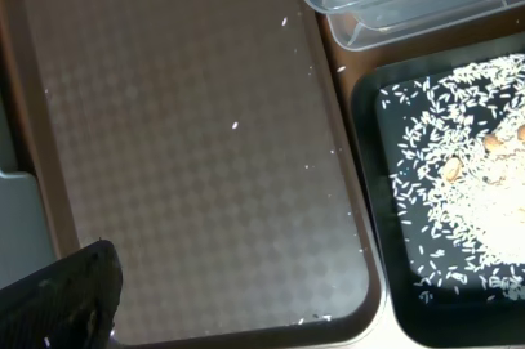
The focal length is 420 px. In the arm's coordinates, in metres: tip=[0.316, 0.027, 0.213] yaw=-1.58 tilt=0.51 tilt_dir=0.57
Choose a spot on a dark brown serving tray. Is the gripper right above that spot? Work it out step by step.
Dark brown serving tray: pixel (194, 162)
Spot straight below the gripper: (411, 172)
Offset right in the image ≈ -0.182 m
Offset up in the image ≈ 0.002 m
Image right, in the arm's axes = (cos(yaw), sin(yaw)) = (cos(-1.58), sin(-1.58)) = (-0.009, -1.000)
Image up, in the arm's axes = (-sin(yaw), cos(yaw)) = (1.000, -0.009)
Move = offset right * image right + offset up * image up = -0.182 * (-0.009, -1.000) + 0.002 * (1.000, -0.009) = (0.004, 0.182) m
Goal = tip + move = (0.316, 0.027) + (0.004, 0.182) = (0.320, 0.209) m
Length of the move = sqrt(0.004^2 + 0.182^2) = 0.182 m
Lined up (within 0.02 m)? 0.182 >= 0.02, so no
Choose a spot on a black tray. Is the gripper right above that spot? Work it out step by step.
Black tray: pixel (463, 321)
Spot straight below the gripper: (411, 172)
Offset right in the image ≈ 0.037 m
Offset up in the image ≈ -0.103 m
Image right, in the arm's axes = (cos(yaw), sin(yaw)) = (cos(-1.58), sin(-1.58)) = (-0.009, -1.000)
Image up, in the arm's axes = (-sin(yaw), cos(yaw)) = (1.000, -0.009)
Move = offset right * image right + offset up * image up = 0.037 * (-0.009, -1.000) + (-0.103) * (1.000, -0.009) = (-0.103, -0.036) m
Goal = tip + move = (0.316, 0.027) + (-0.103, -0.036) = (0.213, -0.009) m
Length of the move = sqrt((-0.103)^2 + (-0.036)^2) = 0.109 m
Lined up (within 0.02 m)? 0.109 >= 0.02, so no
